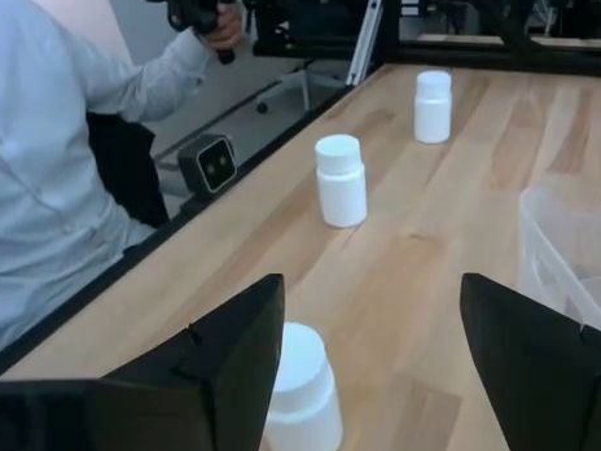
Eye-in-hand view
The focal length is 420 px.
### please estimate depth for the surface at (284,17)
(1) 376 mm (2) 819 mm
2

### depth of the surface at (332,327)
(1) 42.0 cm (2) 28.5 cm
2

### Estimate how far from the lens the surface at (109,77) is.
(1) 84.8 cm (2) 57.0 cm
1

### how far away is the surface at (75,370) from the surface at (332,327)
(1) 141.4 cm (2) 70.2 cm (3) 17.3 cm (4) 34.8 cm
3

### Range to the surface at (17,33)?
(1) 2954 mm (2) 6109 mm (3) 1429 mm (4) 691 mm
4

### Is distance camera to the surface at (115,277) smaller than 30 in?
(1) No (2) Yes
2

